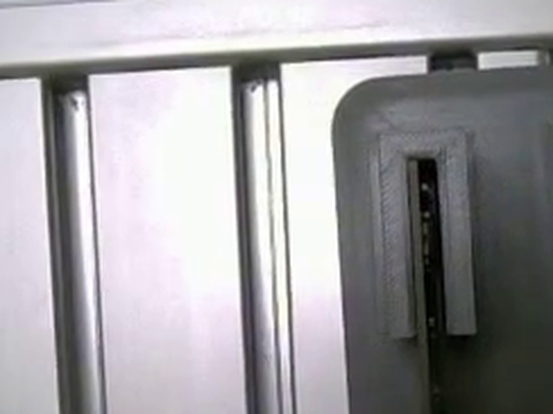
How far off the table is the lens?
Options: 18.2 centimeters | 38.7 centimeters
18.2 centimeters

